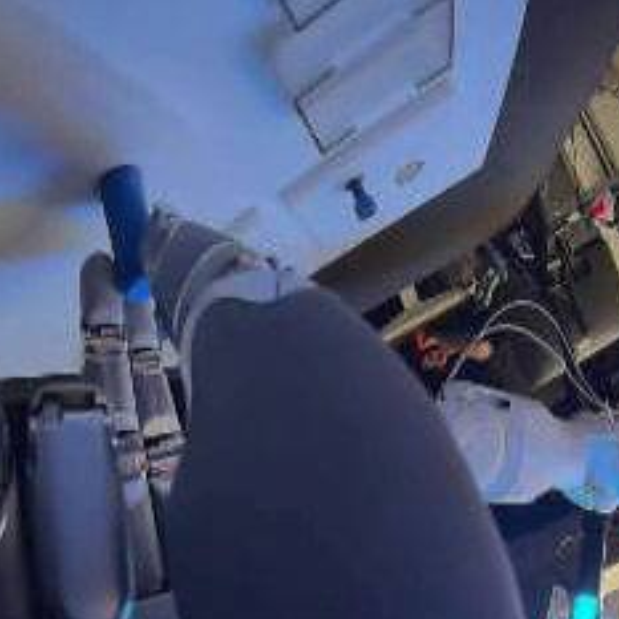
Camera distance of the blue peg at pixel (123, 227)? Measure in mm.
108

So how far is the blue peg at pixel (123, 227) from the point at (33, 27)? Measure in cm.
6

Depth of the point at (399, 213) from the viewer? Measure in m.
0.33

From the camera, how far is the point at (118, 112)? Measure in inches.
4

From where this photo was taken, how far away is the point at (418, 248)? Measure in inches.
19

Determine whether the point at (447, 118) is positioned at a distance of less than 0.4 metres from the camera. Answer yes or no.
Yes

